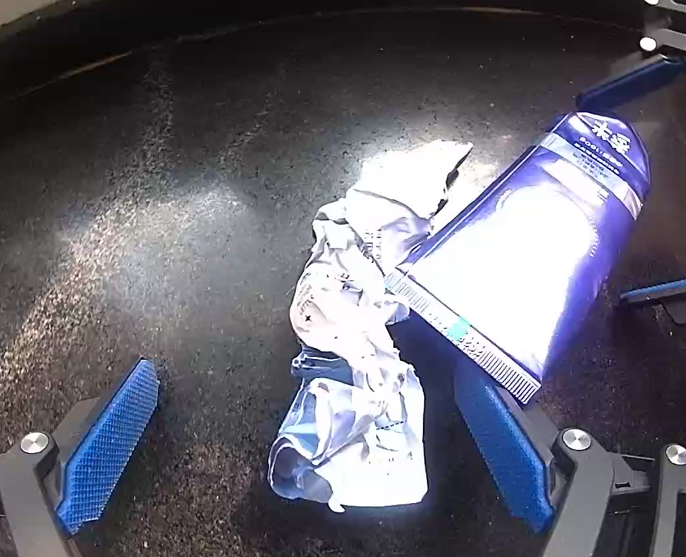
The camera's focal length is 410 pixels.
Question: How far into the scene is pixel (117, 306), counting from the camera? A rough figure will do. Tell me briefly.
Answer: 12 centimeters, roughly.

Question: Pixel (12, 294) nearer to the lens than pixel (205, 32)?
Answer: yes

Question: whether pixel (45, 195) is farther from the viewer than pixel (528, 379)
Answer: yes

Question: Of pixel (291, 164) and pixel (539, 89), which has the smaller depth? Tell me briefly.
Answer: Pixel (291, 164) is closer.

